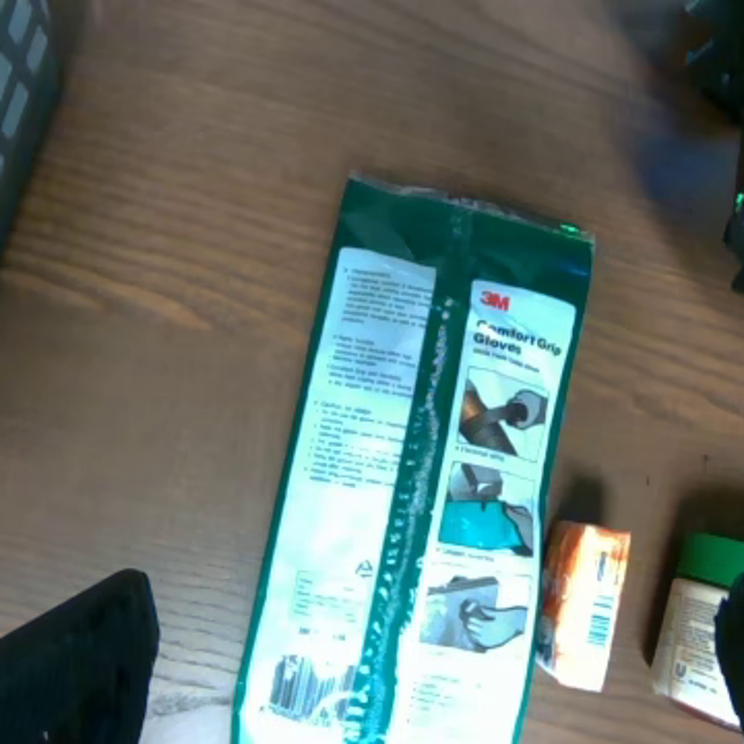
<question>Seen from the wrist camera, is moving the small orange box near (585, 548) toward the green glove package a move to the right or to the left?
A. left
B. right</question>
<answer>A</answer>
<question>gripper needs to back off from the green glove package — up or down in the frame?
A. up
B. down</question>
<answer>A</answer>
